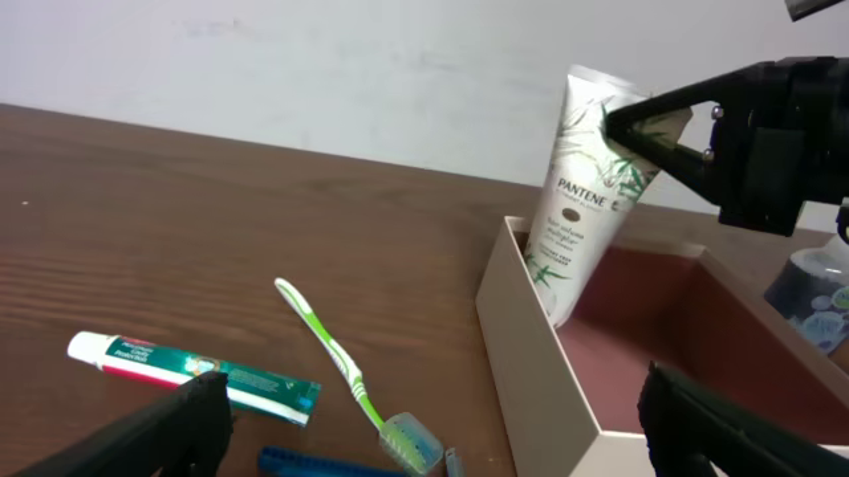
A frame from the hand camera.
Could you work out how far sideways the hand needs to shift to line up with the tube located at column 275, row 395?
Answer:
left: 9.1 centimeters
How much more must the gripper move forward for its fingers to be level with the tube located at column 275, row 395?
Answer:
~12.0 centimeters
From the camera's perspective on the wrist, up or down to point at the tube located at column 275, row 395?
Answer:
down
